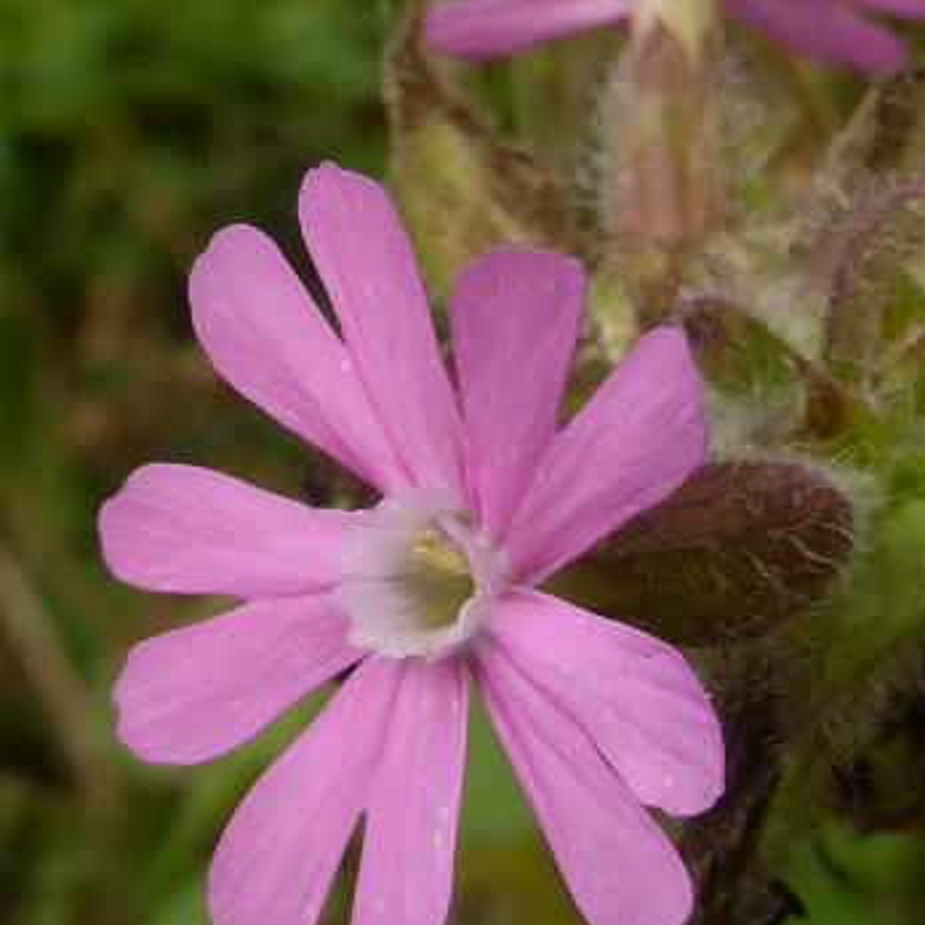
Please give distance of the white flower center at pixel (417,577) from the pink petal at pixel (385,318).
9 millimetres
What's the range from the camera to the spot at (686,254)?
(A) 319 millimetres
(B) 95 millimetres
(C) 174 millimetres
B
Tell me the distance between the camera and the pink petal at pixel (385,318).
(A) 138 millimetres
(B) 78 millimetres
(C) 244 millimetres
B
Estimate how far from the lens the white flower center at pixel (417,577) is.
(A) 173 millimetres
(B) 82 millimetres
B
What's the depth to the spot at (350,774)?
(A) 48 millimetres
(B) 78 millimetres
B
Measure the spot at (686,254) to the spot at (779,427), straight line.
10 millimetres
